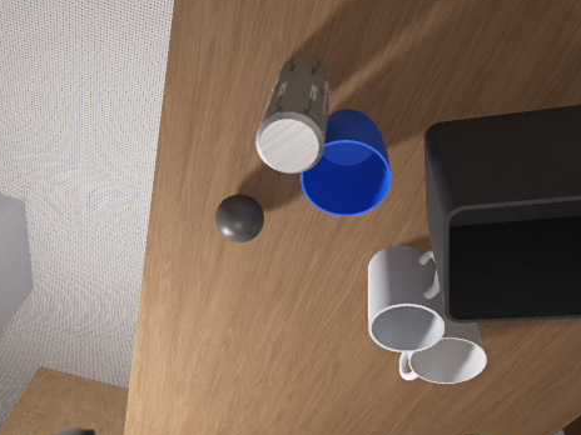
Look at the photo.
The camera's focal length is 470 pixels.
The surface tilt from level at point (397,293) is 89 deg.
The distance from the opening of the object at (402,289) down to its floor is 9.5 cm.
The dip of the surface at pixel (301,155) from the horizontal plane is 0 deg.
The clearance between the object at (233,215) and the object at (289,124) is 11.6 cm.
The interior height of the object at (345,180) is 7.8 cm.
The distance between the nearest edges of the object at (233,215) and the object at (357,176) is 8.4 cm.
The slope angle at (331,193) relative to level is 87 deg.
